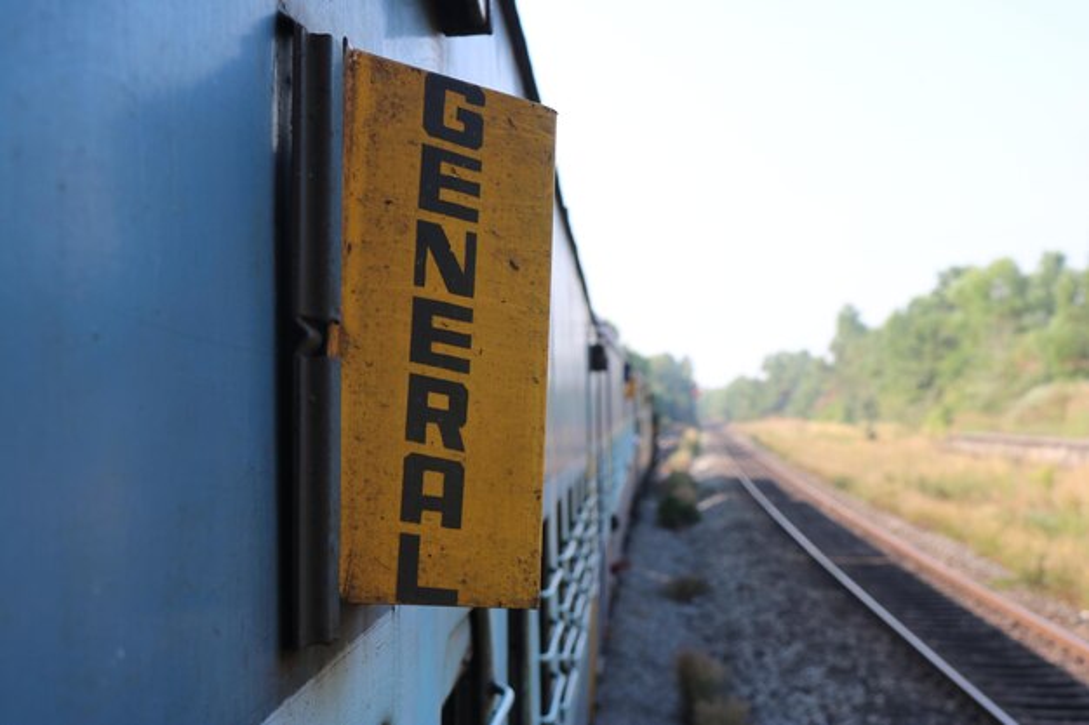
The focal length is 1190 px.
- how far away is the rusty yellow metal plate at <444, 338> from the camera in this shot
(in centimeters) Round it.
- 108 centimeters.
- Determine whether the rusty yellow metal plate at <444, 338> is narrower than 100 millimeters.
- No.
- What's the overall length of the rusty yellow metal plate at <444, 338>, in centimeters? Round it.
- 48 centimeters.
